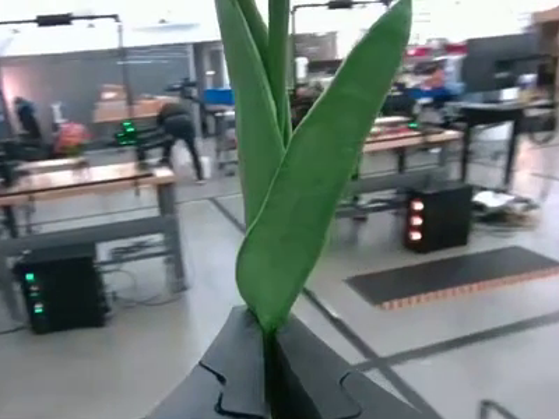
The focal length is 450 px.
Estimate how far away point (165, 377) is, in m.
2.302
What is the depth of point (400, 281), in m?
3.004
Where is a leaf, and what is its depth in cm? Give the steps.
Pixel: (284, 242)
Opposite edges: (289, 143), (351, 173)
Size in the image = √((351 - 289)² + (173 - 143)²) = 69 px
Real size ≈ 1.3 cm
Distance from the camera = focal length × real size / size in the image = 450 × 1.3 / 69 = 8.5 cm
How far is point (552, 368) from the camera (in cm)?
210.2
